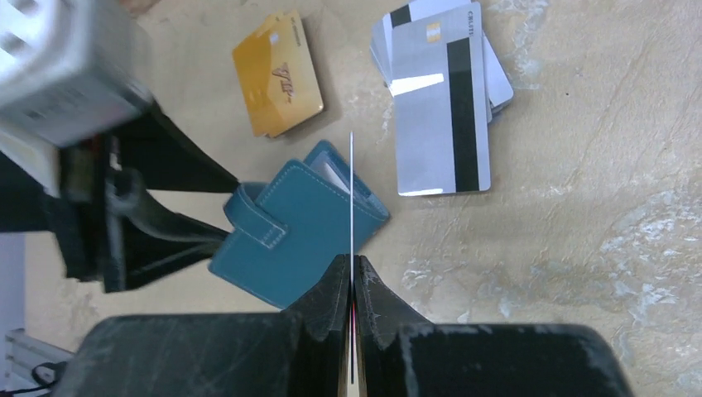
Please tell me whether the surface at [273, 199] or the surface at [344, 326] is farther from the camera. the surface at [273, 199]
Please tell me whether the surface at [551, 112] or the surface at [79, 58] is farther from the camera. the surface at [551, 112]
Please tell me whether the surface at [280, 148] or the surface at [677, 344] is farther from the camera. the surface at [280, 148]
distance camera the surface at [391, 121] around 24.0 cm
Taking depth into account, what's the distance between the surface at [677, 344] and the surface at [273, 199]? around 21.4 cm
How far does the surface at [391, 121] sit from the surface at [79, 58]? around 17.2 cm
